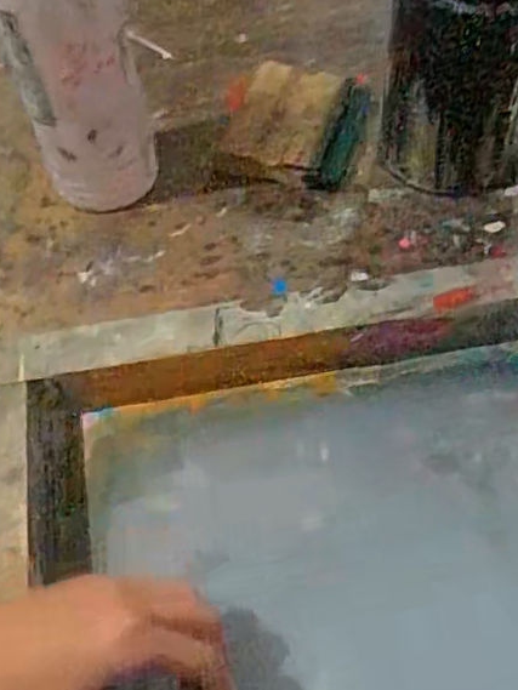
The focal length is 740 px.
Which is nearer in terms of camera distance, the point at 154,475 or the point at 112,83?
the point at 154,475

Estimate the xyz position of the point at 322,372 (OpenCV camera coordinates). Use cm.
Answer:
(4.1, 1.9, 47.6)

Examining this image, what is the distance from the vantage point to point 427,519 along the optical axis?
42.8 cm

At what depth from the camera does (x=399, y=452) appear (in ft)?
1.455

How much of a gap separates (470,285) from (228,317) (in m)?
0.151

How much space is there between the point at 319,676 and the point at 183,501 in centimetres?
12.9

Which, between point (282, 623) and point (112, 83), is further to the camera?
point (112, 83)

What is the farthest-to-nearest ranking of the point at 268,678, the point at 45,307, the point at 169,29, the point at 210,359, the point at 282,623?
the point at 169,29, the point at 45,307, the point at 210,359, the point at 282,623, the point at 268,678

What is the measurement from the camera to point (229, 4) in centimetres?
72.8

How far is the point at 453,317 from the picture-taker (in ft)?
1.512

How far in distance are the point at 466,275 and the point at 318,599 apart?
0.218 metres

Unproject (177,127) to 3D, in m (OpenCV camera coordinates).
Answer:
(-0.067, -0.177, 0.627)

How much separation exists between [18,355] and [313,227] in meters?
0.238

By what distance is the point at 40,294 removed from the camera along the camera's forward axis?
0.532 meters

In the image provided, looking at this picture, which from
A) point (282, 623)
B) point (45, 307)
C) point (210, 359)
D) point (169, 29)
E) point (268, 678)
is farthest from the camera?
point (169, 29)

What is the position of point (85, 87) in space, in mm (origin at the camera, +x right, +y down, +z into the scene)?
(-111, -163, 490)

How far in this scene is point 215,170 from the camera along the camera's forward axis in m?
0.582

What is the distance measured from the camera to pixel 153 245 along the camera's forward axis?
55.7 cm

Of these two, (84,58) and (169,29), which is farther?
(169,29)

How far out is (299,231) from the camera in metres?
0.560

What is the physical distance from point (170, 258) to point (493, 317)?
23.1cm

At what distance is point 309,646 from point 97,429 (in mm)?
185

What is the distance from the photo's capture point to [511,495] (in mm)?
430
